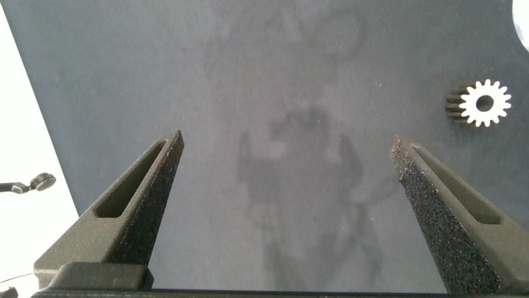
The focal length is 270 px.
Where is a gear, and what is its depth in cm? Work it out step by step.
Pixel: (478, 103)
Endpoints: (478, 81), (478, 126)
Apparent span = 126 - 81 = 45 px
True span ~ 4.0 cm
Distance = focal length * true span / apparent span = 270 * 4.0 / 45 = 24.0 cm
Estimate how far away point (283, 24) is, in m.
0.276
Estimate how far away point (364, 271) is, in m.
0.303
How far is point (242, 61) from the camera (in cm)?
28.7
